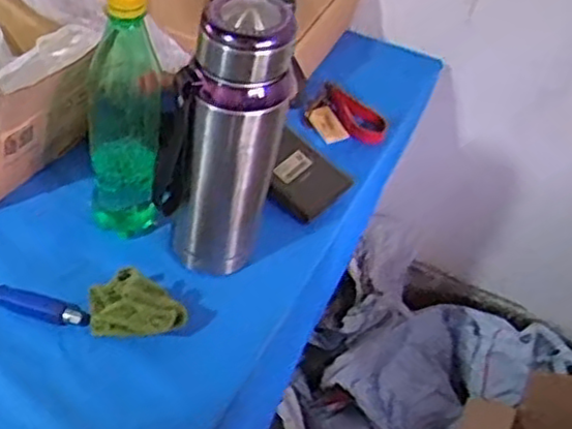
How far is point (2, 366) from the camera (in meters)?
0.522

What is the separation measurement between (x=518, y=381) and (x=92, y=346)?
0.757 metres

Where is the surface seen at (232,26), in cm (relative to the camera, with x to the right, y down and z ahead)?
(-4.0, -12.7, 49.2)

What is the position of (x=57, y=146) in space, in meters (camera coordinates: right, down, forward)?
(-0.224, -0.069, 0.664)

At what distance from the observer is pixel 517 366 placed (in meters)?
1.114

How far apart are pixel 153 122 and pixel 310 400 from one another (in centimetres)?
68.8

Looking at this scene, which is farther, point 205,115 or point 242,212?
point 242,212

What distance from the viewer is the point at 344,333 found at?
3.621 feet

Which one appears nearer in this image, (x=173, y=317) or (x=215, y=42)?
(x=215, y=42)

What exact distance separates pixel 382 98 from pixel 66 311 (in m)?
0.411

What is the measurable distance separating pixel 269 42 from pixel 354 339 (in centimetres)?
69.9

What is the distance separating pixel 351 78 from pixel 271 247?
254mm

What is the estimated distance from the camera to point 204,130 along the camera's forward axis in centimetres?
54.0

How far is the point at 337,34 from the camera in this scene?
0.943 m

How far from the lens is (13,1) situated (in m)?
0.671

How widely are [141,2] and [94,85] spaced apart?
0.262ft

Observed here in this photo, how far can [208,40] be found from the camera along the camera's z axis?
0.498m

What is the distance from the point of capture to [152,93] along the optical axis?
562 mm

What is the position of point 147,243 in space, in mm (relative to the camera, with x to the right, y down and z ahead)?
(-130, 26, 642)

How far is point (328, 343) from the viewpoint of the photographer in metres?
1.094
